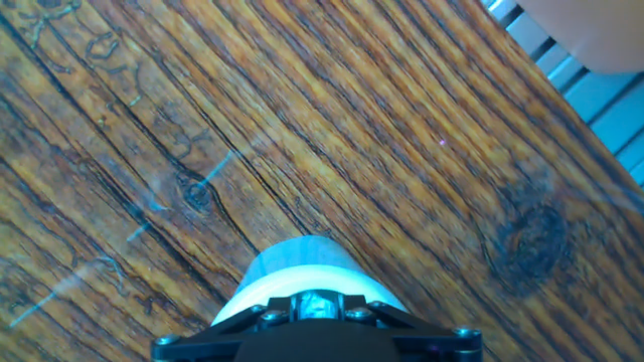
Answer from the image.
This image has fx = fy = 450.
Question: How far are point column 142, row 96 and point column 97, row 15 from each other? Measure in mm. No need to be exact. Number only.
Answer: 70

Question: Can you tell how far point column 395, row 296 is from the camera? Measure in mm. No need to be exact. Number only.
Answer: 407

Question: Camera-to-point column 307, row 16 range? Measure in mm. No need to be exact. Number only.
Answer: 374

